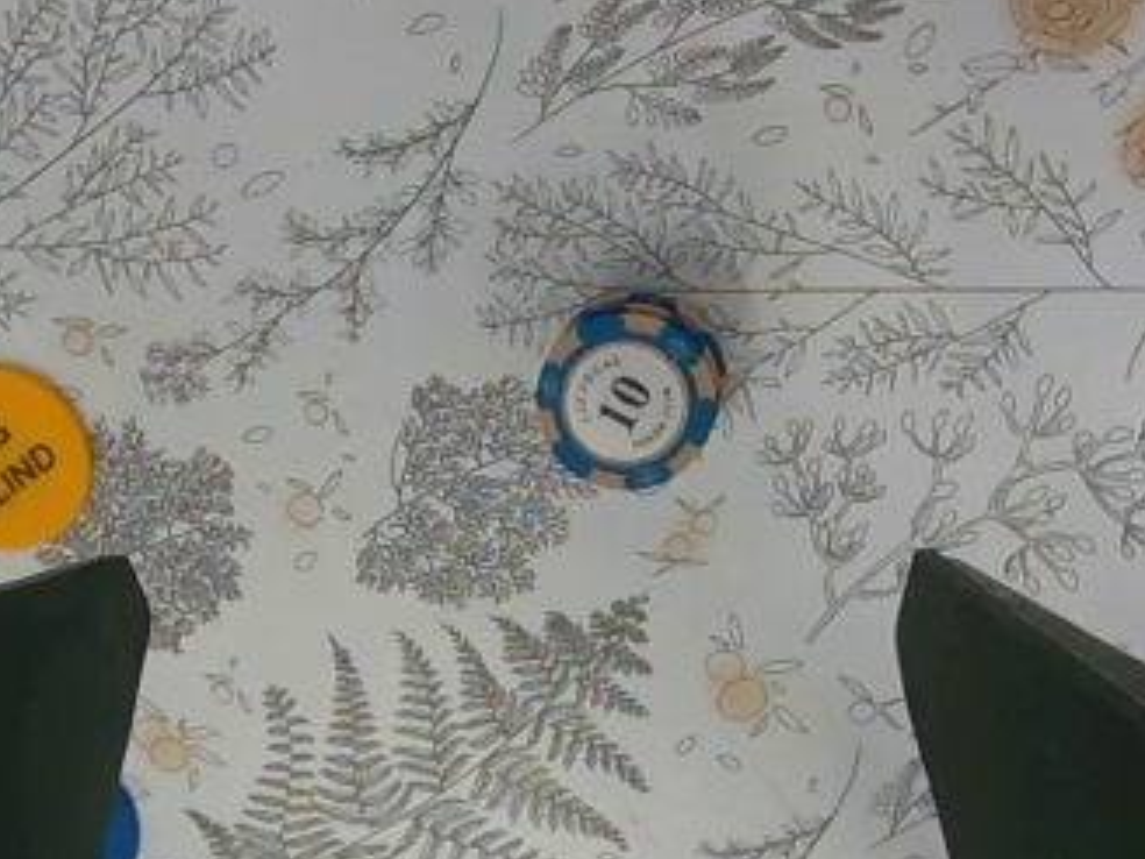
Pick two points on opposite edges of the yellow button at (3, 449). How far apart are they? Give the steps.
Real span ≈ 4.7 cm
Endpoints: (3, 368), (3, 546)
Apparent span = 546 - 368 = 178 px
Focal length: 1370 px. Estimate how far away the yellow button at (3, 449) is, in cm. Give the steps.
Distance from the camera = focal length · real span / apparent span = 1370 · 4.7 / 178 = 36.2 cm
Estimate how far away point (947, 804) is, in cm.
13.7
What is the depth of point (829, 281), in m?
0.33
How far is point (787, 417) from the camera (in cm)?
33.4
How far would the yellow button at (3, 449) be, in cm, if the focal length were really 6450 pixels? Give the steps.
Distance from the camera = focal length · real span / apparent span = 6450 · 4.7 / 178 = 170.3 cm
